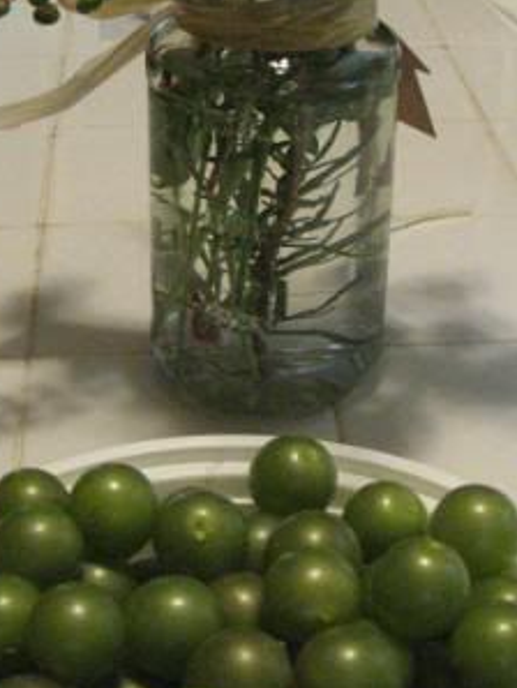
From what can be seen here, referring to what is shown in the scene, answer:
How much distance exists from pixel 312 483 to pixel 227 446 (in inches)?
2.1

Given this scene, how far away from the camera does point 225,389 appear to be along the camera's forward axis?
0.78m

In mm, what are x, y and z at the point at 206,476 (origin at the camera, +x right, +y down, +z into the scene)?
(-20, 50, 614)

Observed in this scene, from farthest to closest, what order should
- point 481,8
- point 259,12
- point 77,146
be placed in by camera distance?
1. point 481,8
2. point 77,146
3. point 259,12

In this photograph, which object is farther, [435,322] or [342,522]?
[435,322]

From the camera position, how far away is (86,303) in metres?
0.90

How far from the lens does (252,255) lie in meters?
0.73

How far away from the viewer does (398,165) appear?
3.53ft

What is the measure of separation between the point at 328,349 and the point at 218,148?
0.41 ft

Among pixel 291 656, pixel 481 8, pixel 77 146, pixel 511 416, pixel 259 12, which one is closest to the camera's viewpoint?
pixel 291 656

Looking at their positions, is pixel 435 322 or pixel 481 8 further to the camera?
pixel 481 8

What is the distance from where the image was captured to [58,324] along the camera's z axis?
878mm

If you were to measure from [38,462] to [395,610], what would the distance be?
0.29 m

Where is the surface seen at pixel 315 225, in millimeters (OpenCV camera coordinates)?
(26, -55, 737)

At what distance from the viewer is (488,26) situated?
1314 mm

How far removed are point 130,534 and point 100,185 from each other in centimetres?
51

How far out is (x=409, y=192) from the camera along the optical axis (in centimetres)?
104

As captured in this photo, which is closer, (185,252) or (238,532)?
(238,532)

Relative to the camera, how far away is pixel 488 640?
494 millimetres

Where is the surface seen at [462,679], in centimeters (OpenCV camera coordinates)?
(6, 10, 50)

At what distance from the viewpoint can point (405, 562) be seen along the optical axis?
0.51m

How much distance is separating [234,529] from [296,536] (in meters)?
0.02

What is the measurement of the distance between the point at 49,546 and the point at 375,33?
298mm
